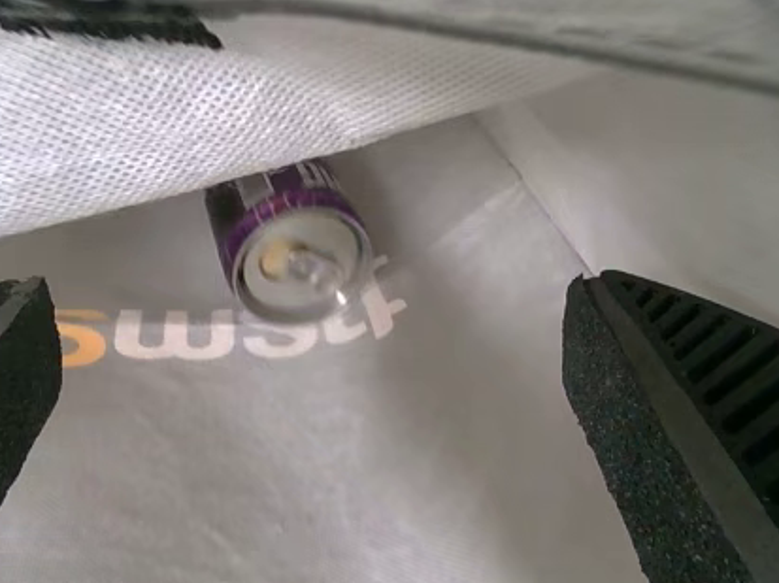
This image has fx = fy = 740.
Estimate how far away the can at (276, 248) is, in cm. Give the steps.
Actual size ≈ 5.6 cm
Edge pixels: (223, 264), (363, 225)
Size in pixels = sqrt((363 - 223)^2 + (264 - 225)^2) = 145 px
Distance = focal length * actual size / size in pixels = 740 * 5.6 / 145 = 28.6 cm
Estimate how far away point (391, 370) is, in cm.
26.2
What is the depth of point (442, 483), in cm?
21.6
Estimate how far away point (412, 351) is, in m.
0.262
